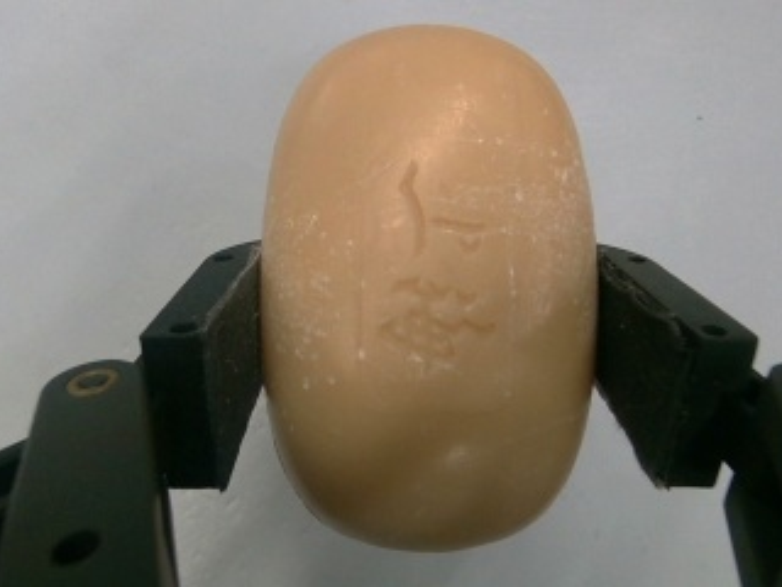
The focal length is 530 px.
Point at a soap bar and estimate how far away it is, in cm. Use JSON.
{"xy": [428, 240], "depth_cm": 8.1}
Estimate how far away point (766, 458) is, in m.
0.07
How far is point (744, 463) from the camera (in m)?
0.07
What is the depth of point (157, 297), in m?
0.16
